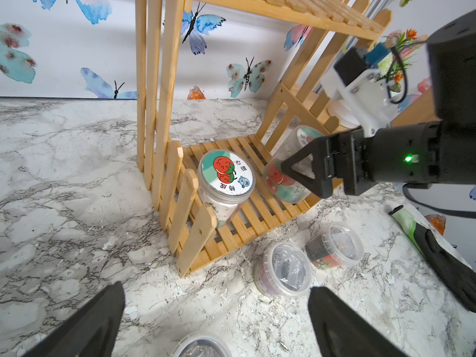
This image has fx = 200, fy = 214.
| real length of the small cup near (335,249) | 8.5 cm |
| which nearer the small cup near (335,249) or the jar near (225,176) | The jar |
